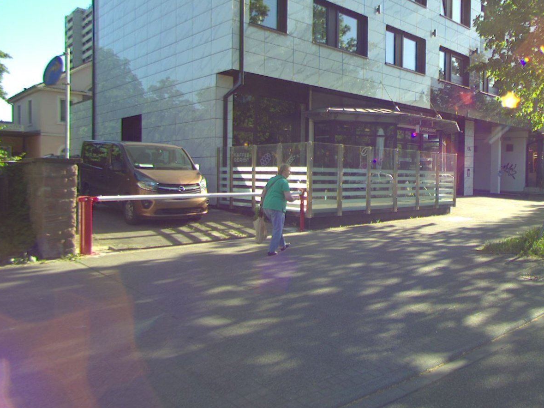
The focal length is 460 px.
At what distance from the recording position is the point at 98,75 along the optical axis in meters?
22.7

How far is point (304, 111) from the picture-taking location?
1775cm

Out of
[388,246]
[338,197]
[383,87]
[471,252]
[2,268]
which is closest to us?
[2,268]

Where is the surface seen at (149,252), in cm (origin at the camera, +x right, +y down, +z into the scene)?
(-208, 80, 831)

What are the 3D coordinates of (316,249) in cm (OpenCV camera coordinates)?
(84, 81, 845)

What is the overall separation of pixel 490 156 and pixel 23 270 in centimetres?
3232

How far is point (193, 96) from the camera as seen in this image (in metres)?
15.7

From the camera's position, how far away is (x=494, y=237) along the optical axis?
9.87 metres

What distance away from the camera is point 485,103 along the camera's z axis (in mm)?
23559

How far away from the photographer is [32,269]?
22.9ft

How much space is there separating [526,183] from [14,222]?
3113cm

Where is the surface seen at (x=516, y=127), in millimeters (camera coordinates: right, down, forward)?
(17298, -5222, 30455)

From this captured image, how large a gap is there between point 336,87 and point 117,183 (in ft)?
27.6

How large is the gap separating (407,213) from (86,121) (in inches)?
691

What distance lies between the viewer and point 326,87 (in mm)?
17855

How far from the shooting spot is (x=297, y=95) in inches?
675

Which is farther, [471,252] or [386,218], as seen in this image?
[386,218]

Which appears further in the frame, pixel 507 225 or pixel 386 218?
pixel 386 218

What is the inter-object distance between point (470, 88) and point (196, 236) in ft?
60.4

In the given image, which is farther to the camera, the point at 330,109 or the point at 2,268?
the point at 330,109

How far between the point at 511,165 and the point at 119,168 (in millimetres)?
28492

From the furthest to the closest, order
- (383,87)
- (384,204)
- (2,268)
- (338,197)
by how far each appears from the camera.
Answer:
1. (383,87)
2. (338,197)
3. (384,204)
4. (2,268)

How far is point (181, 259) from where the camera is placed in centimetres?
763
